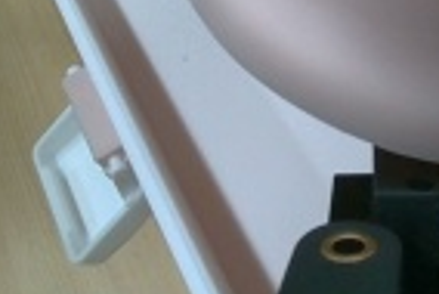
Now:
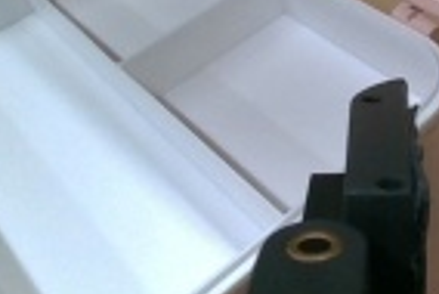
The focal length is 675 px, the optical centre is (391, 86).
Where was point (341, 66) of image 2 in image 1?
out of view
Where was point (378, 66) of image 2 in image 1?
out of view
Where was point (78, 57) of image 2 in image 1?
out of view
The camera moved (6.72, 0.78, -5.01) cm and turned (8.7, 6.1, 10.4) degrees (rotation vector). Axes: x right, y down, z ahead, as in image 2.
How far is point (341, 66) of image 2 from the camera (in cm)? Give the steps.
Same point in image 1: out of view, so can't triangulate
Estimated depth ≈ 26.5 cm
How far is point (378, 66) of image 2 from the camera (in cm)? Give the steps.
Same point in image 1: out of view, so can't triangulate
Estimated depth ≈ 25.5 cm
